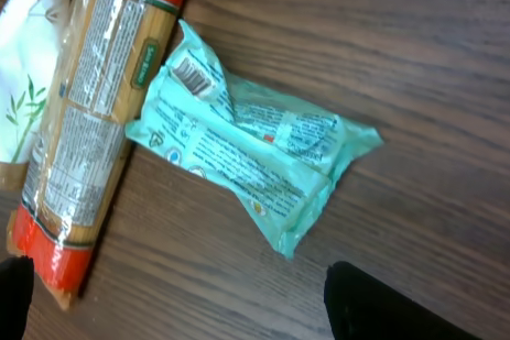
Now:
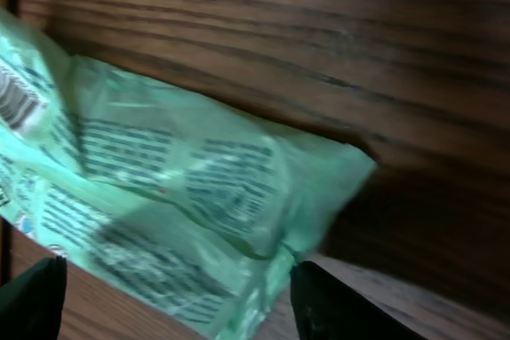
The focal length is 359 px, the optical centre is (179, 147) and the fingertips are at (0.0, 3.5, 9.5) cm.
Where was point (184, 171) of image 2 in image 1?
[291, 125]
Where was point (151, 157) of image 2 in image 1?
[273, 118]
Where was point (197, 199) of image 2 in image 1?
[292, 144]
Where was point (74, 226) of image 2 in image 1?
[215, 153]
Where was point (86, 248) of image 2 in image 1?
[218, 168]
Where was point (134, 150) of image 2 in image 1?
[264, 114]
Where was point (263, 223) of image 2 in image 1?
[328, 156]
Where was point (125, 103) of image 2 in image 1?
[255, 94]
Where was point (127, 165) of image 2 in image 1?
[260, 119]
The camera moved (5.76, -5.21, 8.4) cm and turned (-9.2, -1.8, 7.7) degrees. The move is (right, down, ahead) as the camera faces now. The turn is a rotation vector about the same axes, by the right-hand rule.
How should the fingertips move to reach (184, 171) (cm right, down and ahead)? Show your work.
In image 1: (291, 125)
Lens distortion: small
With the camera's turn undone = (291, 125) rotated by (9.2, 1.8, -7.7) degrees = (299, 49)
Shift in y = 49 - 171 = -122 px
Pixels from centre = 49 - 147 = -98 px
Depth = (focal length * move down - pixels from centre * move ahead) / shift = (359 * (-5.21) - (-98) * 8.4) / (-122) = (-1870.39 - (-823.2)) / (-122) = -1047.19 / (-122) = 8.6 cm
Right of the camera = (x - centre x) * depth / focal length = (184 - 179) * 8.6 / 359 = 0.1 cm
Down from the camera = (y - centre y) * depth / focal length = (171 - 147) * 8.6 / 359 = 0.6 cm
Offset = (right, down, depth) - fingertips = (0.1, 0.6, 8.6) - (0.0, 3.5, 9.5) = (0.1, -2.9, -0.9) cm
Between the fingers? no
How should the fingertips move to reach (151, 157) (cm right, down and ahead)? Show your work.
In image 1: (273, 118)
Lens distortion: small
With the camera's turn undone = (273, 118) rotated by (9.2, 1.8, -7.7) degrees = (279, 45)
Shift in x = 279 - 151 = 128 px
Pixels from centre = 279 - 179 = 100 px
Depth = (focal length * move right - pixels from centre * move ahead) / shift = (359 * 5.76 - 100 * 8.4) / 128 = (2067.84 - 840) / 128 = 1227.84 / 128 = 9.6 cm
Right of the camera = (x - centre x) * depth / focal length = (151 - 179) * 9.6 / 359 = -0.7 cm
Down from the camera = (y - centre y) * depth / focal length = (157 - 147) * 9.6 / 359 = 0.3 cm
Offset = (right, down, depth) - fingertips = (-0.7, 0.3, 9.6) - (0.0, 3.5, 9.5) = (-0.7, -3.2, 0.1) cm
Between the fingers? no
